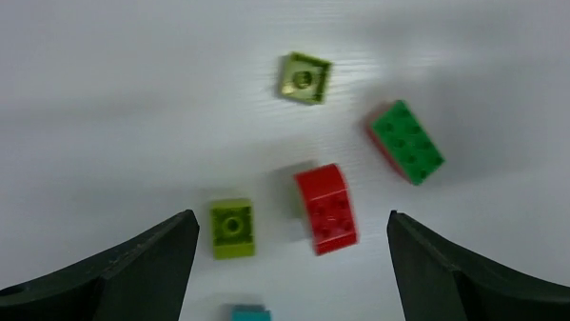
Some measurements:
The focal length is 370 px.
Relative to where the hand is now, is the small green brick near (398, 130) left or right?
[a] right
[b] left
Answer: a
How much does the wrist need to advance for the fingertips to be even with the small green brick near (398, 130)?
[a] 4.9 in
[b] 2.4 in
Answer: a
